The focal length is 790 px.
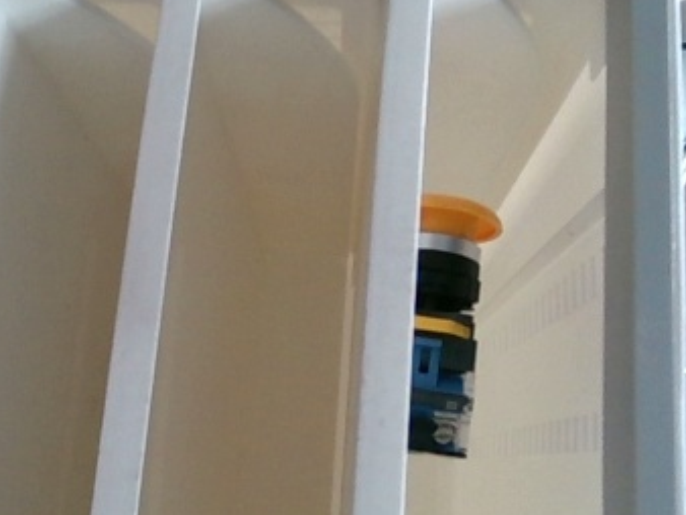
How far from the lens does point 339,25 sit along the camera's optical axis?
259mm

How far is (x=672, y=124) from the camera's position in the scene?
0.216m

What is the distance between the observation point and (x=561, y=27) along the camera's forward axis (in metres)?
0.256

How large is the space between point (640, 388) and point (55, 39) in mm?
213

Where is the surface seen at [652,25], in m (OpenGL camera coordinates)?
(0.082, 0.062, -0.224)

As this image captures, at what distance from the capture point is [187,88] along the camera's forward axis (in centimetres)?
22.5

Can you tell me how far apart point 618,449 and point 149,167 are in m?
0.142

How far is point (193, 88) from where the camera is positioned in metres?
0.229

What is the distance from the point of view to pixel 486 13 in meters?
0.246

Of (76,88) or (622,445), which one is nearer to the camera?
(622,445)

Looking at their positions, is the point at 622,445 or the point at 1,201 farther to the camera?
the point at 1,201

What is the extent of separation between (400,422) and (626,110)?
10.7cm

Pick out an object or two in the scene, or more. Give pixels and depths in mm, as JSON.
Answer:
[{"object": "orange cap", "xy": [459, 217], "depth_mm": 242}]

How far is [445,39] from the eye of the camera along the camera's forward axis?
253 mm

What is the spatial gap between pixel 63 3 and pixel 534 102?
16.6 centimetres

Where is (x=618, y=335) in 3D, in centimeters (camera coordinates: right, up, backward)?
(6.9, -2.0, -20.9)

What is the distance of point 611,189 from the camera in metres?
0.225
